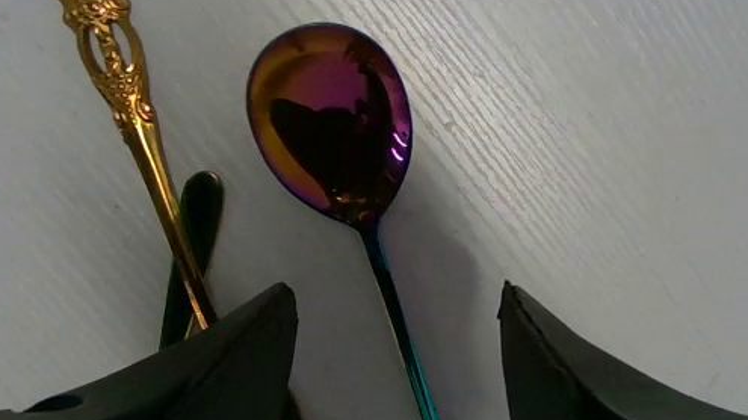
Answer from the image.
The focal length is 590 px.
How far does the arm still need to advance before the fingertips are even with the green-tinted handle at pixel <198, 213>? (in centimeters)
2.3
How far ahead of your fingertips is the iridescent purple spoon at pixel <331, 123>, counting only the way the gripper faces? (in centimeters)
2.6
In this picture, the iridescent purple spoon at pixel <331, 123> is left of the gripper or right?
left
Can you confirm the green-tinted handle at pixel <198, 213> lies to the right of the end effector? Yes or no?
no
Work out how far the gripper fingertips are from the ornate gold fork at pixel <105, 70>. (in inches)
3.8
